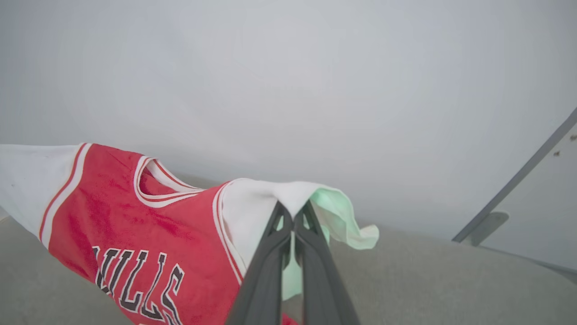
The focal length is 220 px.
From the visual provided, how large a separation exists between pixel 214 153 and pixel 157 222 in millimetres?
347

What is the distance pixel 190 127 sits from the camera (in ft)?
1.818

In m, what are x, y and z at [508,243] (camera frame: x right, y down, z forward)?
(0.542, 0.200, 0.528)

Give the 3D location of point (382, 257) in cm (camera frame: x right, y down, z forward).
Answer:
(15.1, 15.4, 35.5)

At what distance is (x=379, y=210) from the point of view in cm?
53.5

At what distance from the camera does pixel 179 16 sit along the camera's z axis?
374 millimetres

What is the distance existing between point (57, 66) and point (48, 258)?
466 mm

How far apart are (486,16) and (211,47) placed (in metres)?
0.401

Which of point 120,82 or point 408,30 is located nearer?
point 408,30

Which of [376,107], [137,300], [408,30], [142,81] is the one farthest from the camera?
[142,81]

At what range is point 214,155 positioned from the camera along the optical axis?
0.599 metres

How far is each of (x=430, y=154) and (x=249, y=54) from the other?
36.8 cm

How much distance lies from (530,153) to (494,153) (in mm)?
48

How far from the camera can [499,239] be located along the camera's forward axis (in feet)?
1.728

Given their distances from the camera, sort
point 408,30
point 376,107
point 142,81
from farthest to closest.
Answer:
1. point 142,81
2. point 376,107
3. point 408,30

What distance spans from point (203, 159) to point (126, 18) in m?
0.345

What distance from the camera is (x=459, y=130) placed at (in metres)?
0.357

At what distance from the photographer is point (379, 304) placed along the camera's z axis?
301mm

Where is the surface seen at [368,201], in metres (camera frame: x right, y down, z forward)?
(0.189, 0.095, 0.530)

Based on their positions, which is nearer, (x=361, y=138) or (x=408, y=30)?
(x=408, y=30)

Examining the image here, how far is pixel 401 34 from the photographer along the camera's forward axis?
0.980 feet

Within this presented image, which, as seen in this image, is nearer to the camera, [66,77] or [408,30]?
[408,30]

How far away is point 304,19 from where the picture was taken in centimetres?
32.4
